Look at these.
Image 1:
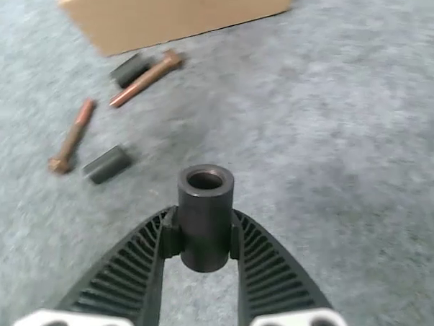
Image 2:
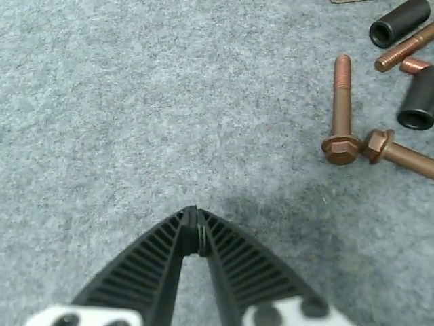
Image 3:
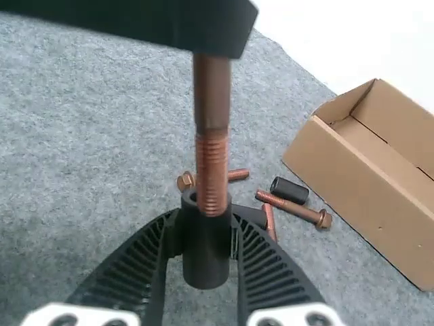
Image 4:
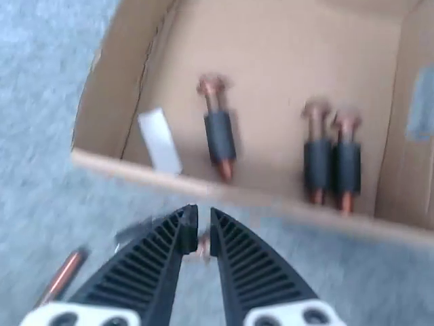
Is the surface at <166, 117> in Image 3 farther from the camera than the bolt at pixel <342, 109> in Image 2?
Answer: Yes
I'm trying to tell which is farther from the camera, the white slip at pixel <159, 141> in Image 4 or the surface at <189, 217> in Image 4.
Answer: The white slip at pixel <159, 141> in Image 4
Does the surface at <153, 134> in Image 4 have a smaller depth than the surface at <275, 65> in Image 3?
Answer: Yes
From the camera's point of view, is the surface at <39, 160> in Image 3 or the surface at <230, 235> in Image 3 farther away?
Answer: The surface at <39, 160> in Image 3
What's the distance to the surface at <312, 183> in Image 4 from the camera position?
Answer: 20.2 centimetres
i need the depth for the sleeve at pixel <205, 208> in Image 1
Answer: 10.8 centimetres
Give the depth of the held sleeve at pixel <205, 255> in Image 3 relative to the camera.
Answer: 11.5 centimetres
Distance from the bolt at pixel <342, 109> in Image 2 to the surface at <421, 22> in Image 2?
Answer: 8.8 centimetres
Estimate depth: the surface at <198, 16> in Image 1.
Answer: 28.5 centimetres
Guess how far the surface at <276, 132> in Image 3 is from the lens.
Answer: 37.3 centimetres
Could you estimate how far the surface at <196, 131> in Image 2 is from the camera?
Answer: 19.3 centimetres
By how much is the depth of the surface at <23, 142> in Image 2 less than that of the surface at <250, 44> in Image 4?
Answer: 3.5 centimetres
